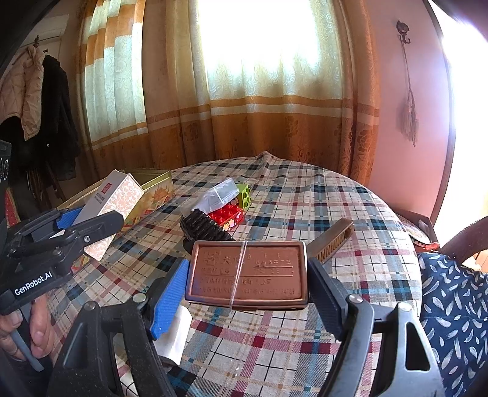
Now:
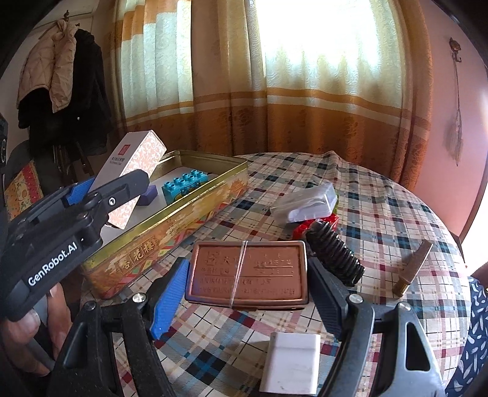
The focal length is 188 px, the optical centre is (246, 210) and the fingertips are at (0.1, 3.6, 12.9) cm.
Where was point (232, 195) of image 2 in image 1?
[158, 202]
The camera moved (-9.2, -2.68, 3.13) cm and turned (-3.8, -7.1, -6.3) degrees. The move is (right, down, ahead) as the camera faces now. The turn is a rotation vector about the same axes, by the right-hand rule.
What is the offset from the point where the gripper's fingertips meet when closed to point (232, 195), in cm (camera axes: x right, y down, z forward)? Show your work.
Match in image 1: (158, 202)
Lens distortion: too large to triangulate
Depth by eye ≈ 28.6 cm
Right of the camera ≈ -2.0 cm
Down from the camera ≈ -2.2 cm
Offset = (right, down, depth) − fingertips = (-2.0, -2.2, 28.6) − (0.1, 3.6, 12.9) = (-2.1, -5.8, 15.7) cm
Between the fingers? no
